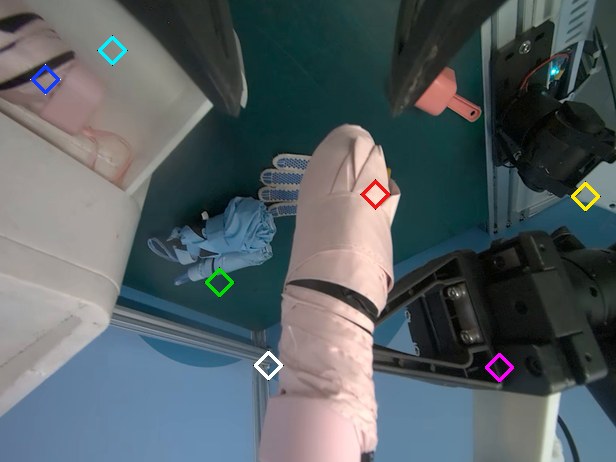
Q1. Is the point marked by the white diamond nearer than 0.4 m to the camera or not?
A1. No.

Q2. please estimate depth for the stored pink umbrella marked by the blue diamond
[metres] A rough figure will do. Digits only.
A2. 0.20

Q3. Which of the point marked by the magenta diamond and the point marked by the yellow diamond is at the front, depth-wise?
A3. point marked by the magenta diamond

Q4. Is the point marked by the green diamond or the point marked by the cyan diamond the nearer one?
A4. point marked by the cyan diamond

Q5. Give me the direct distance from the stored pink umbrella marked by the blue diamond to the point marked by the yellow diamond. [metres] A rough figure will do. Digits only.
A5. 0.55

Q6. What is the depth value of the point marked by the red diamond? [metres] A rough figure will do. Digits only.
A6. 0.13

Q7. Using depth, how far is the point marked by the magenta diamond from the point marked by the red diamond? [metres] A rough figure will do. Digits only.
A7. 0.10

